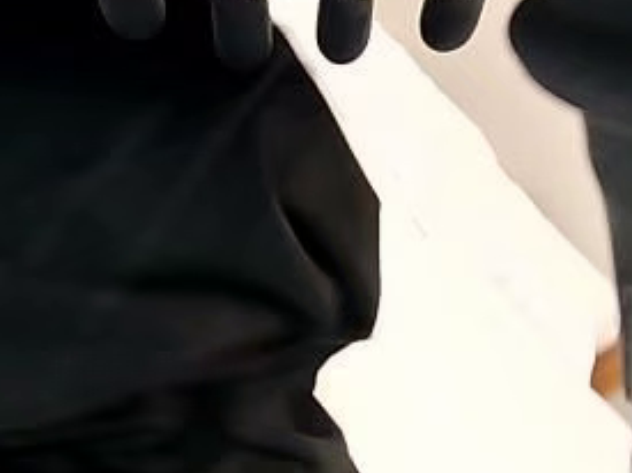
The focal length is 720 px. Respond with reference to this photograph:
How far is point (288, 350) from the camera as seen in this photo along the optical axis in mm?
199

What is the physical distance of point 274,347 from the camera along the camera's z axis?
195 millimetres

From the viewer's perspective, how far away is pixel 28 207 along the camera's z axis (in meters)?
0.181

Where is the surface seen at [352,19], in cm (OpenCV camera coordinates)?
(0.9, -5.1, 16.5)

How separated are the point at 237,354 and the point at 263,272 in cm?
2.2

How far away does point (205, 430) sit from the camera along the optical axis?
19.7cm

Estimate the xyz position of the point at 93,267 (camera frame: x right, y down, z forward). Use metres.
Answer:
(-0.055, 0.007, 0.181)

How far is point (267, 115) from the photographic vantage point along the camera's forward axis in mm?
197

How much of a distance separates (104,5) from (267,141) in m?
0.057

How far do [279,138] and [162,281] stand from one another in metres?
0.050

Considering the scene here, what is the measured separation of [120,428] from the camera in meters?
0.191

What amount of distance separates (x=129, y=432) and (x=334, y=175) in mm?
88

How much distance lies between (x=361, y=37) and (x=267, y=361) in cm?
9.0

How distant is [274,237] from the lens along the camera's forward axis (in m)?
0.191

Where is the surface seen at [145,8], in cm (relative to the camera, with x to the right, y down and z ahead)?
(-3.7, -5.0, 15.8)

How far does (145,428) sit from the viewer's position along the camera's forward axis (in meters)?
0.192

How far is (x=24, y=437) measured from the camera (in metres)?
0.178

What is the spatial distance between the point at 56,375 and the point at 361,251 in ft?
0.280
